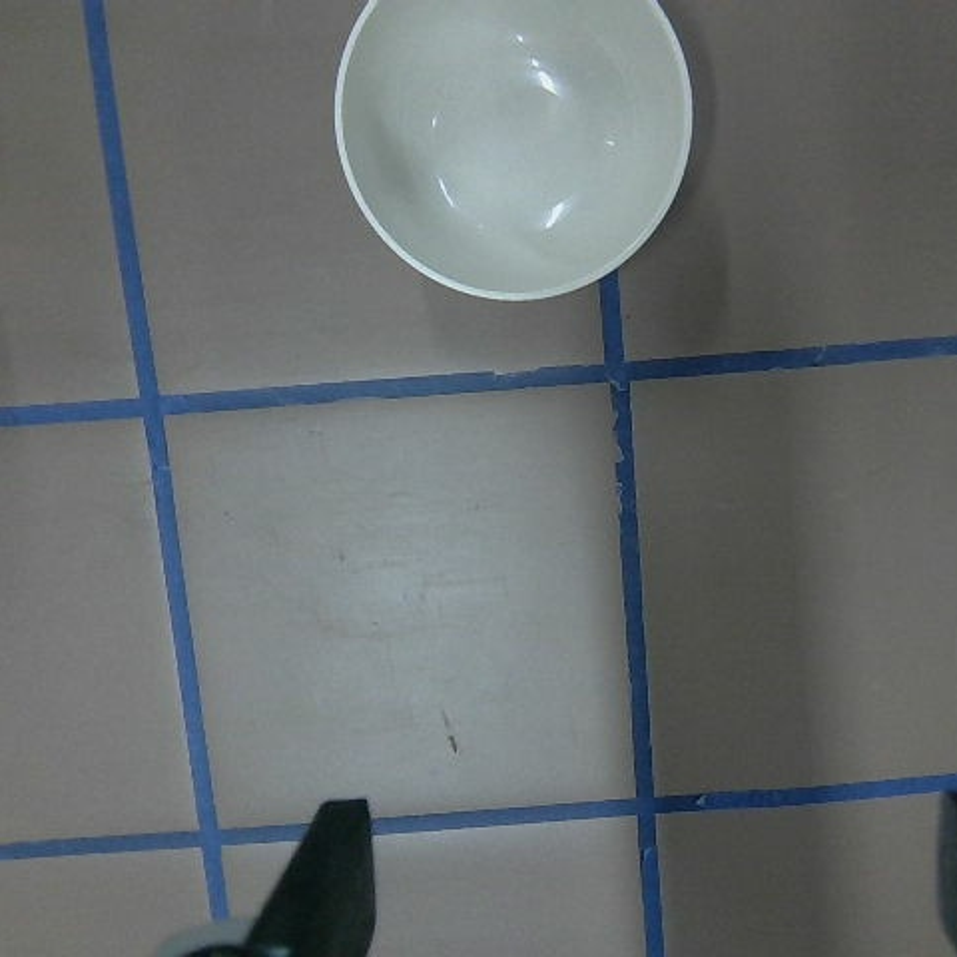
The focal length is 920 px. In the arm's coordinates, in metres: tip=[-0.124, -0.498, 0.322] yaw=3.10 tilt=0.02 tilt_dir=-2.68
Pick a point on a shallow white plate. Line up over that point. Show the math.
Shallow white plate: at (517, 130)
Going straight down, the gripper lands at: (595, 527)
Offset right in the picture ≈ -0.034 m
Offset up in the picture ≈ 0.201 m
Picture right, in the arm's axes = (cos(yaw), sin(yaw)) = (cos(3.10), sin(3.10)) = (-0.999, 0.042)
Picture up, in the arm's axes = (-sin(yaw), cos(yaw)) = (-0.042, -0.999)
Move = offset right * picture right + offset up * picture up = -0.034 * (-0.999, 0.042) + 0.201 * (-0.042, -0.999) = (0.026, -0.202) m
New position = tip + move = (-0.124, -0.498) + (0.026, -0.202) = (-0.098, -0.700) m
Length of the move = sqrt(0.026^2 + (-0.202)^2) = 0.204 m
Lined up to begin with (within 0.02 m)? 0.204 >= 0.02, so no
